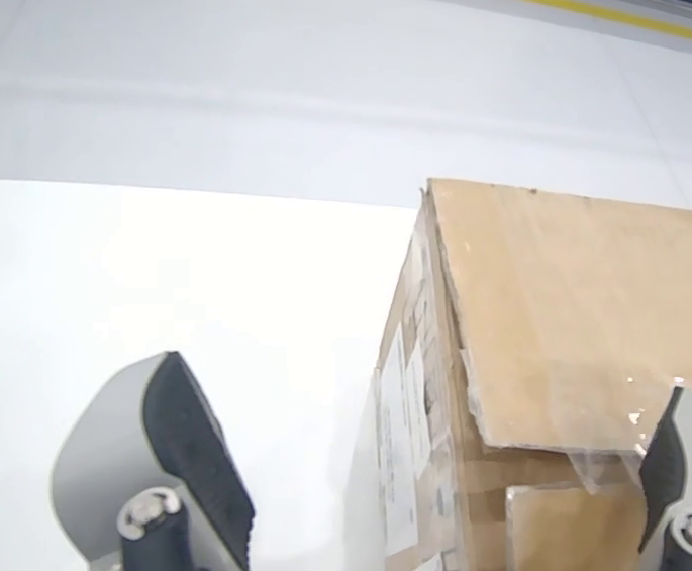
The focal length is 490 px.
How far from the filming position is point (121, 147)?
51.22 inches

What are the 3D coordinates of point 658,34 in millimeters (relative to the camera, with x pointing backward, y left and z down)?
(-2047, -1335, -1098)

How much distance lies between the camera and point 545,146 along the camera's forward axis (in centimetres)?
150.2

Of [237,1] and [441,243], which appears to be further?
[237,1]

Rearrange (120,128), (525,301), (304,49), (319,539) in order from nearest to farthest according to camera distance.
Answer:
(525,301), (319,539), (120,128), (304,49)

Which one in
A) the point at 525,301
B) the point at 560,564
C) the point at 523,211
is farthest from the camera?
the point at 523,211

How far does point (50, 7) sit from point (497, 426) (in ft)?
6.238

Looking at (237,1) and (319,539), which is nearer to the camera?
(319,539)

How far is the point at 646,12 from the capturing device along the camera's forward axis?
2.130 metres

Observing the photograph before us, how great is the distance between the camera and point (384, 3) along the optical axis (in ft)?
6.035

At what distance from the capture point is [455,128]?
149.3 centimetres

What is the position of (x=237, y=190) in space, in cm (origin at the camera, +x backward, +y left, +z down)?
(-125.3, 25.1, -22.1)

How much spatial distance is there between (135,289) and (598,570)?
0.319m

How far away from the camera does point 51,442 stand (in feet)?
0.927

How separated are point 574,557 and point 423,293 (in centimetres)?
9.7

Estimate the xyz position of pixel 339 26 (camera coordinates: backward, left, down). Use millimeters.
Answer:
(-1719, 13, -828)

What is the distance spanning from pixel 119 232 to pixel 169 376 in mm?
296

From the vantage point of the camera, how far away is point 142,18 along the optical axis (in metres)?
1.614

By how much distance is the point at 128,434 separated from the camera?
0.085m

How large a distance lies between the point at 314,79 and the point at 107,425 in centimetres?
158.4

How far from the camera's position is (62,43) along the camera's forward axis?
1505 mm

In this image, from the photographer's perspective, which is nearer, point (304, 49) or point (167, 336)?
point (167, 336)

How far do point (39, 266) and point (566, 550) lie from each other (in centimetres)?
35.7
